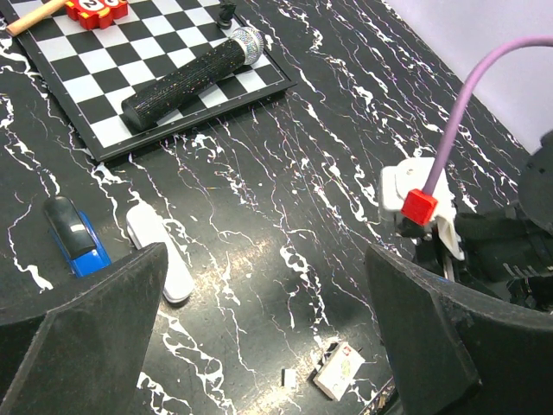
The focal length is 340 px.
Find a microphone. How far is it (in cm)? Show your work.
Position in the image: (160, 98)
Edge pixels: (186, 65), (202, 91)
Size in the image = √((202 - 186)² + (91 - 65)²) = 31 px
Physical size ≈ 3.7 cm
Distance = focal length · physical size / size in the image = 340 · 3.7 / 31 = 40.6 cm
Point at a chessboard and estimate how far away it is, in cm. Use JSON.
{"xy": [95, 68], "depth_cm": 43.5}
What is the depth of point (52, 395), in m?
0.074
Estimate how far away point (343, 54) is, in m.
0.629
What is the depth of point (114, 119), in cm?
41.3
